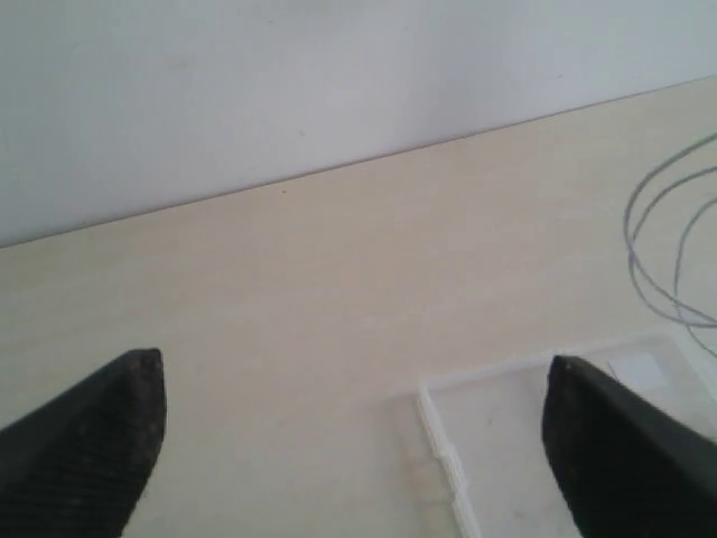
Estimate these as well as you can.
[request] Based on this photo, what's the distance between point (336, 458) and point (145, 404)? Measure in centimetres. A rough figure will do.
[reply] About 25cm.
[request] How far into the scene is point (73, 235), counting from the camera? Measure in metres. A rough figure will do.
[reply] About 0.45m.
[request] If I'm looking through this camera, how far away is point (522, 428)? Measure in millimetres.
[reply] About 347mm.
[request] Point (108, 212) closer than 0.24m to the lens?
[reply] No.
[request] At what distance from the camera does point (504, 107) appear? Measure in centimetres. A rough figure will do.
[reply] About 52cm.
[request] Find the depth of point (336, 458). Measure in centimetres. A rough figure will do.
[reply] About 34cm.
